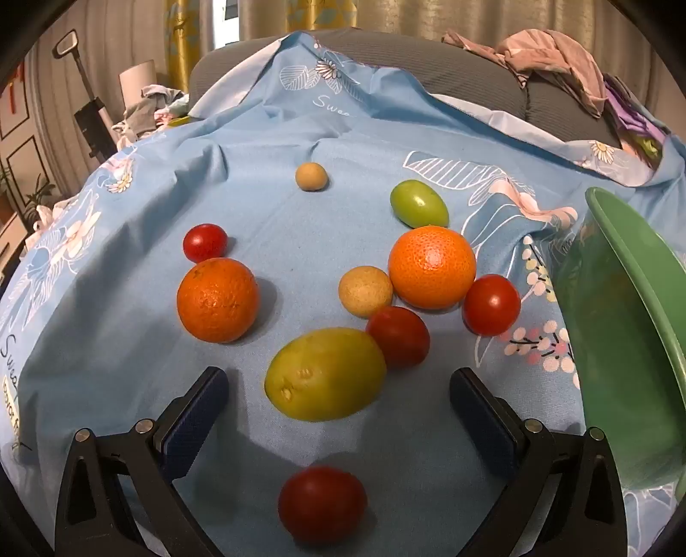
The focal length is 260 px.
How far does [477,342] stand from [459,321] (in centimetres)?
1.5

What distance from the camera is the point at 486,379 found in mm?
103

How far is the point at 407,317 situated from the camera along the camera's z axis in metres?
0.108

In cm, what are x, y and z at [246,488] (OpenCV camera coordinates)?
(-3.7, 7.6, 7.7)

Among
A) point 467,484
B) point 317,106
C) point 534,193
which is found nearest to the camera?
point 467,484

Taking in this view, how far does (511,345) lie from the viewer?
10.5 centimetres

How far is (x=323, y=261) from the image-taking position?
15.8 centimetres

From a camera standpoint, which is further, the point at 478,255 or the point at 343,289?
the point at 478,255

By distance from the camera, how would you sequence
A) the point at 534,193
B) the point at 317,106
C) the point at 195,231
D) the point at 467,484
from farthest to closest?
the point at 317,106 > the point at 534,193 > the point at 195,231 > the point at 467,484

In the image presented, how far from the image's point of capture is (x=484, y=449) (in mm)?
70

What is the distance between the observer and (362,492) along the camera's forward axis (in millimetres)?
68

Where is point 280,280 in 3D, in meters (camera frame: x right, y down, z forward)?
(-0.035, -0.008, 0.147)

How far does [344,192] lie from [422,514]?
0.716 ft

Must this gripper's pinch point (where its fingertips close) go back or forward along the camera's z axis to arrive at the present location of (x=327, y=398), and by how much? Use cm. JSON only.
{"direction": "back", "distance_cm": 5.0}

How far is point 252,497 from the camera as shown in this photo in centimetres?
7.5

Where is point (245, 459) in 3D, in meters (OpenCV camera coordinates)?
(-0.038, 0.066, 0.086)

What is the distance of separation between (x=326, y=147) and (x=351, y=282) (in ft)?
0.505

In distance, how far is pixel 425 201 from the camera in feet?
0.540

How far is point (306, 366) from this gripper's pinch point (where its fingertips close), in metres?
0.048

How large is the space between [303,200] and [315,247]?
0.058 m

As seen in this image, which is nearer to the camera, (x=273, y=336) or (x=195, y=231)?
(x=273, y=336)

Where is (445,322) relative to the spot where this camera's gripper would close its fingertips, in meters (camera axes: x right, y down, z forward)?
(0.053, -0.022, 0.000)

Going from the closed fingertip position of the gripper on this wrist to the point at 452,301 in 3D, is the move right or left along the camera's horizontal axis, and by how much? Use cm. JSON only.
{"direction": "right", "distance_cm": 5.2}

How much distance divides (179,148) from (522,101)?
1.965 ft

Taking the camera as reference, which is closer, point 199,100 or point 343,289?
point 343,289

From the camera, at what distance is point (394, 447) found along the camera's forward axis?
0.297 feet

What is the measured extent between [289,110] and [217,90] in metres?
0.217
